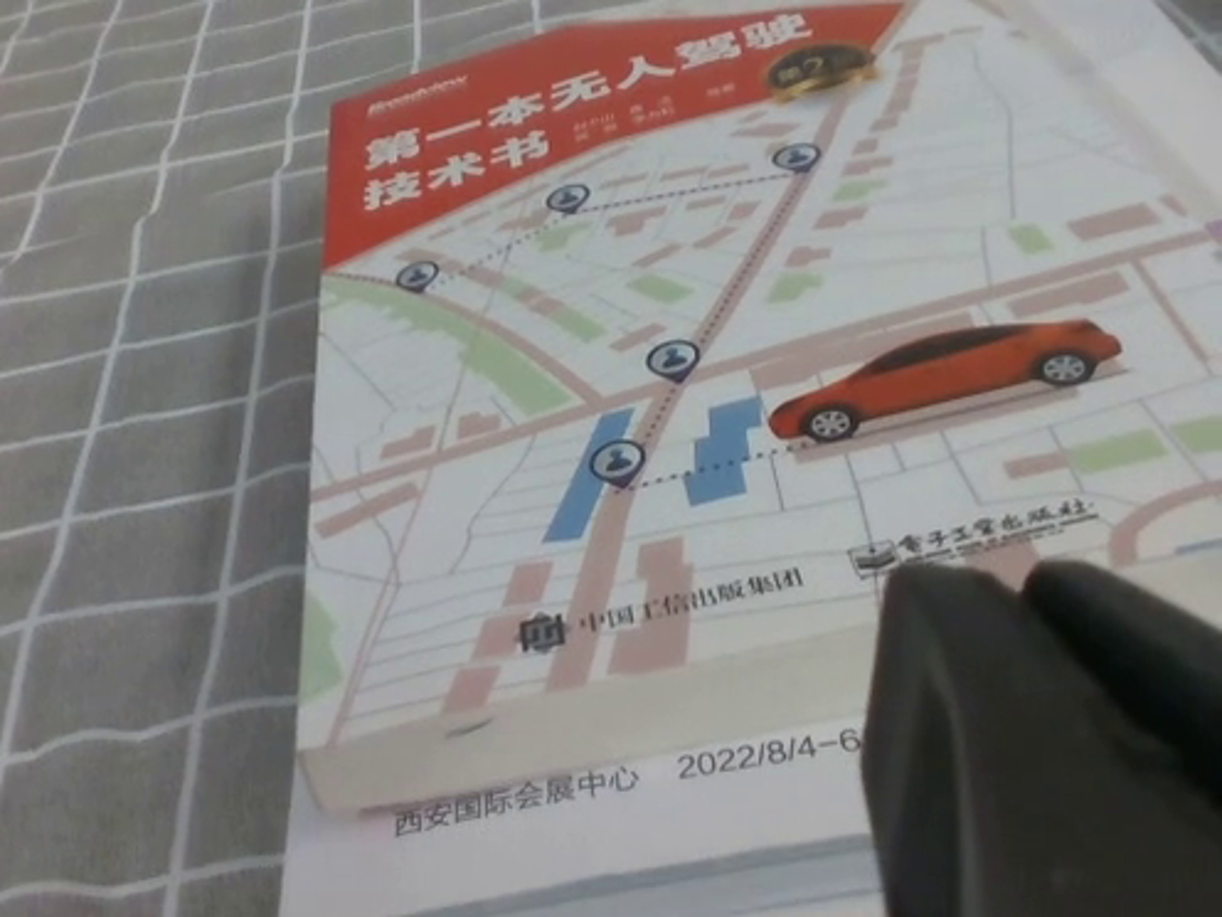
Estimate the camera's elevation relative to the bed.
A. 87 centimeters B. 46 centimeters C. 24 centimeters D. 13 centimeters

C.

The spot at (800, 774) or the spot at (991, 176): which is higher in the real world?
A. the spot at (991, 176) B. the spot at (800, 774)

A.

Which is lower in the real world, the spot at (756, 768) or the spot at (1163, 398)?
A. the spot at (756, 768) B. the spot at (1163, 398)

A.

